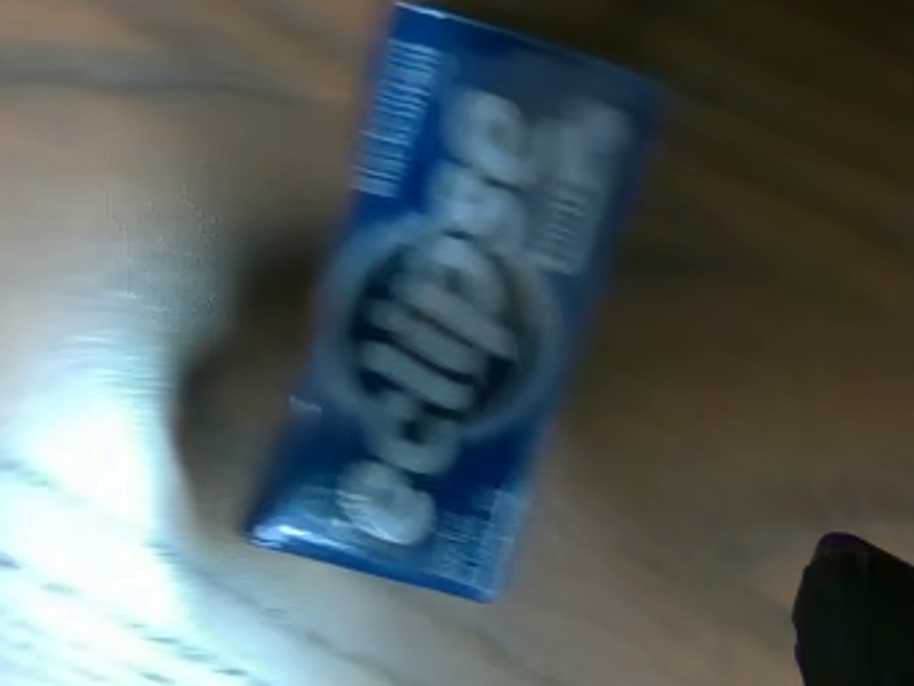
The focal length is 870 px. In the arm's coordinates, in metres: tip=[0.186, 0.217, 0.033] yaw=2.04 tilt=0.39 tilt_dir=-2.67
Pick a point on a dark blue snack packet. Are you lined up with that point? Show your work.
Dark blue snack packet: at (508, 123)
Where the gripper would land: (379, 538)
Error right in the image ≈ 0.016 m
Error up in the image ≈ 0.057 m
Image right, in the arm's axes = (cos(yaw), sin(yaw)) = (cos(2.04), sin(2.04)) = (-0.452, 0.892)
Image up, in the arm's axes = (-sin(yaw), cos(yaw)) = (-0.892, -0.452)
Move = error right * image right + error up * image up = 0.016 * (-0.452, 0.892) + 0.057 * (-0.892, -0.452) = (-0.058, -0.011) m
Target = tip + move = (0.186, 0.217) + (-0.058, -0.011) = (0.128, 0.206) m
Length of the move = sqrt((-0.058)^2 + (-0.011)^2) = 0.059 m
Lined up (within 0.02 m)? 0.059 >= 0.02, so no
